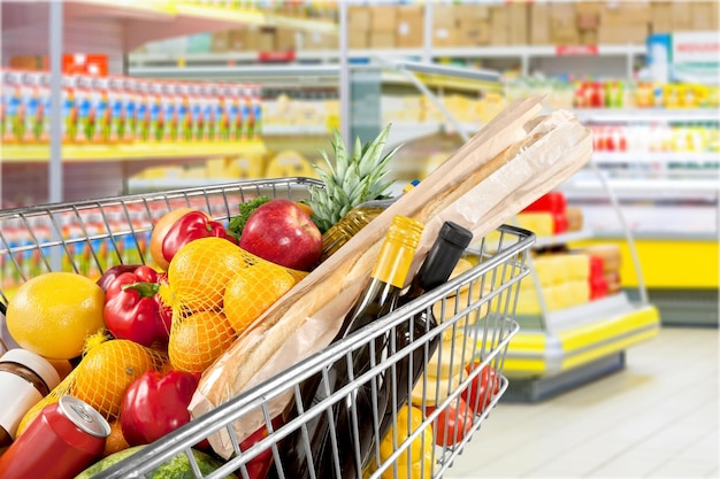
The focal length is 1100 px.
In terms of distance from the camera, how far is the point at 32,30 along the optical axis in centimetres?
464

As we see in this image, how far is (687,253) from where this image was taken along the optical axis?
7250mm

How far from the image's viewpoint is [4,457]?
1.16 m

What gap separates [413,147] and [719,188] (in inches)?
126

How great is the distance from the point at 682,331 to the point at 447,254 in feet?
20.2

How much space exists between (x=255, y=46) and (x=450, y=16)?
1.68 meters

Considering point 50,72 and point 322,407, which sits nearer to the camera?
point 322,407

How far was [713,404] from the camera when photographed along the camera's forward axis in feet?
16.0

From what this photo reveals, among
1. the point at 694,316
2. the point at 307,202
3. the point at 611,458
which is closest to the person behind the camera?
the point at 307,202

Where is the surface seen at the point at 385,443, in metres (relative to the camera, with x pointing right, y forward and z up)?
(0.03, 1.29, -0.24)

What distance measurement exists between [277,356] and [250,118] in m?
4.58

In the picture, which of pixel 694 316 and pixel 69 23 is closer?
pixel 69 23

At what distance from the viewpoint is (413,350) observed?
4.00 feet

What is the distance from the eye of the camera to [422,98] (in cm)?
502

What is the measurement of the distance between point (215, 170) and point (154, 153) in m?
0.85

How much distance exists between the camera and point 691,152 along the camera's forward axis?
25.0 ft

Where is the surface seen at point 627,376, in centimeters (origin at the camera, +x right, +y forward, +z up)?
(136, 556, -69)

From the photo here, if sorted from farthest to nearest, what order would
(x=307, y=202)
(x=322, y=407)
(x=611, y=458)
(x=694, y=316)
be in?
(x=694, y=316) > (x=611, y=458) > (x=307, y=202) > (x=322, y=407)

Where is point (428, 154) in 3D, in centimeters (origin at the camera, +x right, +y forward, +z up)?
(32, 518, 40)

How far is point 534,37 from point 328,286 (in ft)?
24.7

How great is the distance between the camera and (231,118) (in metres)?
5.59

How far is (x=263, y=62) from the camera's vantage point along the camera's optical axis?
26.1ft

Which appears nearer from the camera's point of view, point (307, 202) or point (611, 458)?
point (307, 202)
